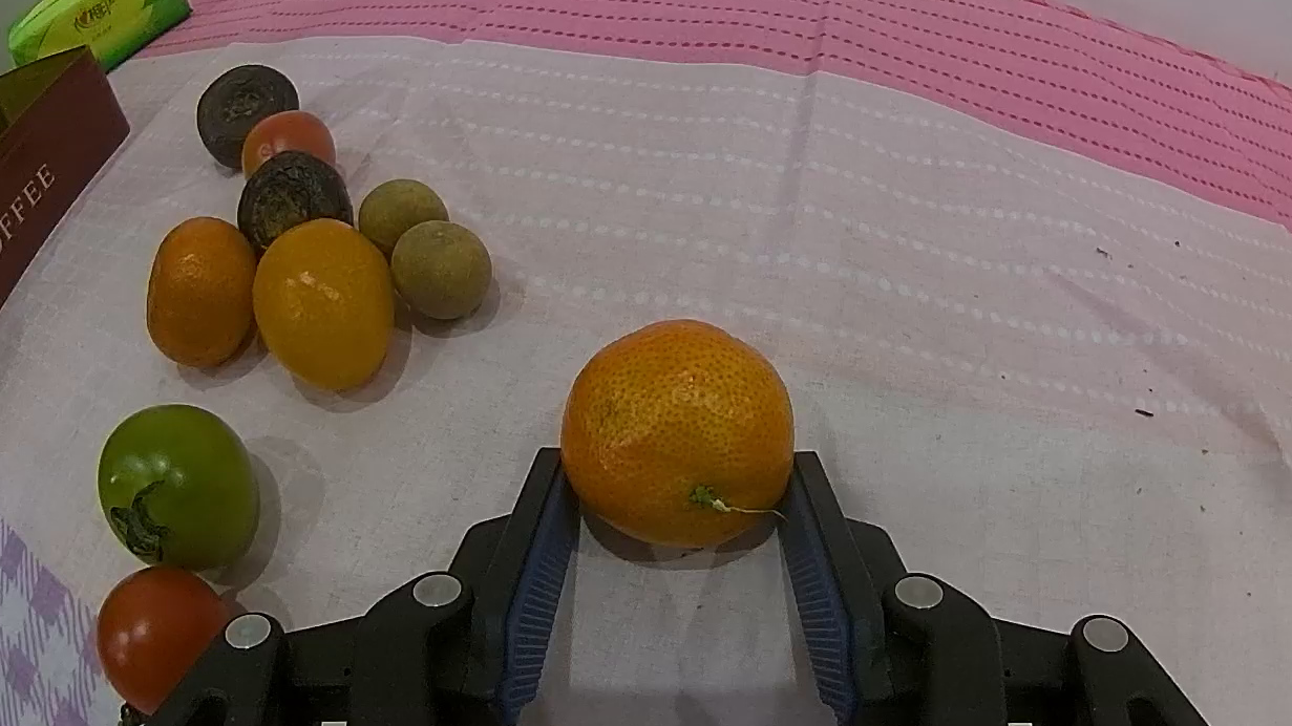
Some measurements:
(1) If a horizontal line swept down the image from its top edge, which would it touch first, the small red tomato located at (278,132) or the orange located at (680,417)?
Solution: The small red tomato.
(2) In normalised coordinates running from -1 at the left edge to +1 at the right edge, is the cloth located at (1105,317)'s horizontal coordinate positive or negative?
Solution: Positive.
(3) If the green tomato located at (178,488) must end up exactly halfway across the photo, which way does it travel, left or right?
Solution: Right.
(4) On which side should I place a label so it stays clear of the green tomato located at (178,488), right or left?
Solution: Right.
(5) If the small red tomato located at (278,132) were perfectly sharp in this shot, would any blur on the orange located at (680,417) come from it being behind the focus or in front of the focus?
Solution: In front of the focus.
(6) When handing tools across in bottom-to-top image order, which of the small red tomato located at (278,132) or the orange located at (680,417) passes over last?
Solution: The small red tomato.
